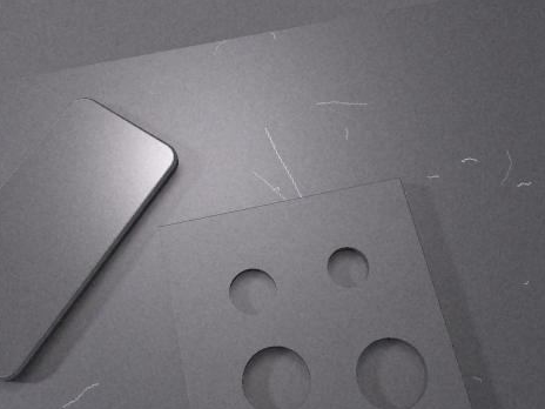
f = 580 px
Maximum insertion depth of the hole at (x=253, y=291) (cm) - 0.5 centimetres
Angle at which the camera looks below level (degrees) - 69 degrees
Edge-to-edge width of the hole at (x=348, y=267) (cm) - 2.1 centimetres
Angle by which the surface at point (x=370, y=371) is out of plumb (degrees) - 90 degrees
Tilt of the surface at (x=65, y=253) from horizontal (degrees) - 0 degrees
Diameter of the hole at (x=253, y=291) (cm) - 2.3 centimetres
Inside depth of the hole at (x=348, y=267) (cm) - 0.6 centimetres
